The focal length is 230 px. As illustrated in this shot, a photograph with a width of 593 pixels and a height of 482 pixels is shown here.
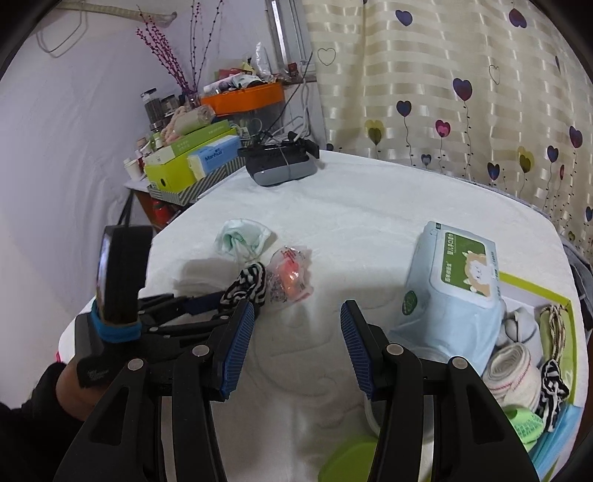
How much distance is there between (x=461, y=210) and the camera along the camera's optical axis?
0.31m

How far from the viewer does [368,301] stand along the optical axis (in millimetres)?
229

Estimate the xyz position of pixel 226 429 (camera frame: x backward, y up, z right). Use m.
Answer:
(-0.148, -0.161, -0.061)

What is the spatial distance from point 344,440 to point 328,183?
405 millimetres

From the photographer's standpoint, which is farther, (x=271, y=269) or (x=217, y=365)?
(x=271, y=269)

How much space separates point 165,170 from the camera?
482 mm

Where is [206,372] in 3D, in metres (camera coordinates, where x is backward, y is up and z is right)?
(-0.069, -0.044, -0.032)

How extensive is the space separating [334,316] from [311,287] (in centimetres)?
4.6

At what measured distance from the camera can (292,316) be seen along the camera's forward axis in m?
0.23

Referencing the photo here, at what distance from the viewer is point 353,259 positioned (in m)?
0.28

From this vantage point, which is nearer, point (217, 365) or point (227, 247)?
point (217, 365)

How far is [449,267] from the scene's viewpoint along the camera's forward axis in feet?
0.52

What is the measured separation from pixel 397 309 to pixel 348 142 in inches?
20.13

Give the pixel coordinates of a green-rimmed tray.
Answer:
(530, 286)

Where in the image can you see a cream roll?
(515, 367)

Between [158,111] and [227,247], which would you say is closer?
[227,247]

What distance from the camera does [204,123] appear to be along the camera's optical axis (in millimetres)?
575

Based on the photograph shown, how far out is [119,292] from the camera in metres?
0.10

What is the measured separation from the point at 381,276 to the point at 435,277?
9.6cm
